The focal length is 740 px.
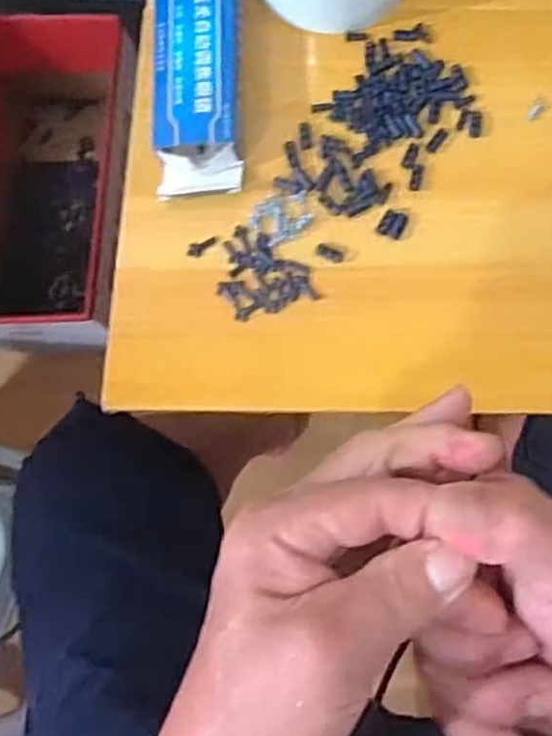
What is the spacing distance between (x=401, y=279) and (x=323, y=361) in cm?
7.6

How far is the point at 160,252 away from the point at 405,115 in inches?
7.69

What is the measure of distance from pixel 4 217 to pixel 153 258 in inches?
23.86

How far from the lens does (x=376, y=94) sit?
0.503 meters

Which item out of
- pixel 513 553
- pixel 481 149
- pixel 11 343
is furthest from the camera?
pixel 11 343

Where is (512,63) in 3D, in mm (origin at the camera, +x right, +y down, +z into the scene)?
(171, -221, 497)

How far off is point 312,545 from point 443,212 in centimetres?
30.4

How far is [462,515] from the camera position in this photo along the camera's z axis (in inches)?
9.35

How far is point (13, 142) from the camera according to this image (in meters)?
1.020

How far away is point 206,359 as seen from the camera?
1.635ft

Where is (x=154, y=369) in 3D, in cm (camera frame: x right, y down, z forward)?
(-7.7, -0.2, 50.2)

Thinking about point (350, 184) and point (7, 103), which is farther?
point (7, 103)

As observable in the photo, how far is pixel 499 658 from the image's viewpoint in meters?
0.265

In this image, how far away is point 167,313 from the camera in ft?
1.670

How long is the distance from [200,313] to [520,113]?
264 millimetres

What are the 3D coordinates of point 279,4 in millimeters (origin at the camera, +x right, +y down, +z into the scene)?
(2, -258, 499)

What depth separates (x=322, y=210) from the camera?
1.642ft

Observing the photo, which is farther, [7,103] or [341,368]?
[7,103]

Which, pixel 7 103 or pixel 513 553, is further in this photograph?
pixel 7 103

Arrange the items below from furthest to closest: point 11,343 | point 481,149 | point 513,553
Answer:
point 11,343
point 481,149
point 513,553

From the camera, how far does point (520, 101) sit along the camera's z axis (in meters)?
0.491

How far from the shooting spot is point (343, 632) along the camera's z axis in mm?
240

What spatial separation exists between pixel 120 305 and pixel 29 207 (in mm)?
621
